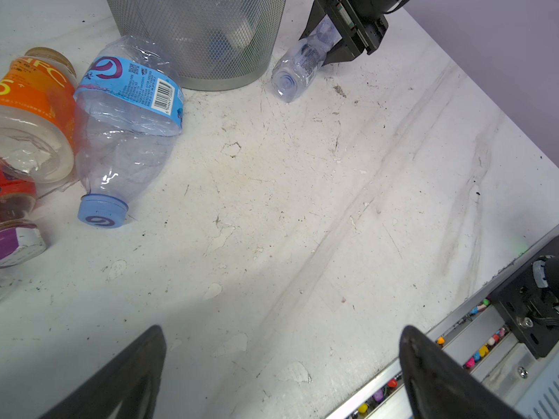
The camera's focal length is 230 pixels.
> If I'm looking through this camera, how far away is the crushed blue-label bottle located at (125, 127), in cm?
Somewhere near 22.8cm.
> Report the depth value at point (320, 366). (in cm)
Roughly 21.0cm from the viewpoint.
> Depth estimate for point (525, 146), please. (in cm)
It's 42.9cm away.
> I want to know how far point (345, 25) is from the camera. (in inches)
The depth is 11.5in.
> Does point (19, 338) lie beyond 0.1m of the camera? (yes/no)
Yes
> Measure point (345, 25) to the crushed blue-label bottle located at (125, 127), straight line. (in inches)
roughly 11.0in
